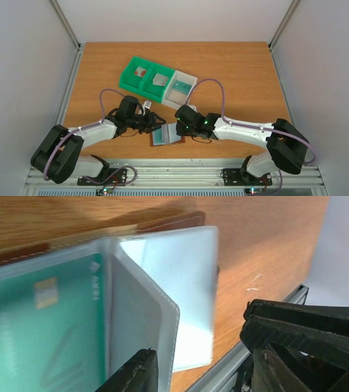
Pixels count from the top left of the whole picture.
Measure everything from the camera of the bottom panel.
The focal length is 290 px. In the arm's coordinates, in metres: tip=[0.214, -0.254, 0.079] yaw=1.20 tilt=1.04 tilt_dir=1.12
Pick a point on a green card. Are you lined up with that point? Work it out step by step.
Green card: pixel (38, 339)
Going straight down, the gripper lands at: (163, 344)
Gap right in the image ~ -0.022 m
Gap up in the image ~ -0.001 m
Image right, in the arm's axes = (cos(yaw), sin(yaw)) = (cos(1.20), sin(1.20)) = (0.362, 0.932)
Image up, in the arm's axes = (-sin(yaw), cos(yaw)) = (-0.932, 0.362)
Move = gap right * image right + gap up * image up = -0.022 * (0.362, 0.932) + (-0.001) * (-0.932, 0.362) = (-0.007, -0.021) m
Goal = tip + move = (0.214, -0.254) + (-0.007, -0.021) = (0.207, -0.275) m
Length of the move = sqrt((-0.007)**2 + (-0.021)**2) = 0.022 m
Lined up (within 0.02 m)? 0.022 >= 0.02, so no
